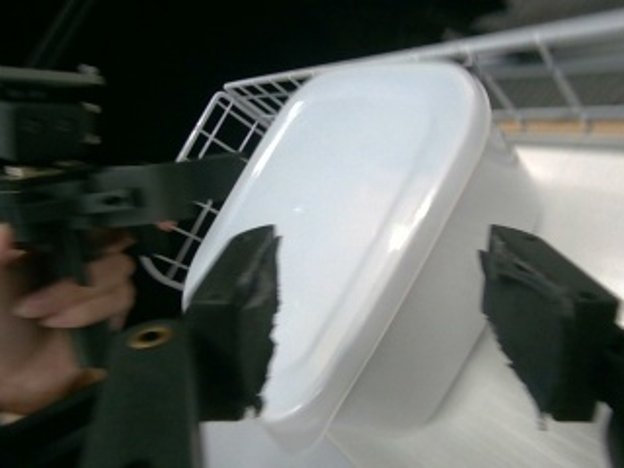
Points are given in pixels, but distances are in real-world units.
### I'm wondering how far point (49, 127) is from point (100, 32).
411 millimetres

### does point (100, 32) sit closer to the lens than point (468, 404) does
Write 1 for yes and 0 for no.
0

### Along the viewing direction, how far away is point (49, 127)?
239 millimetres

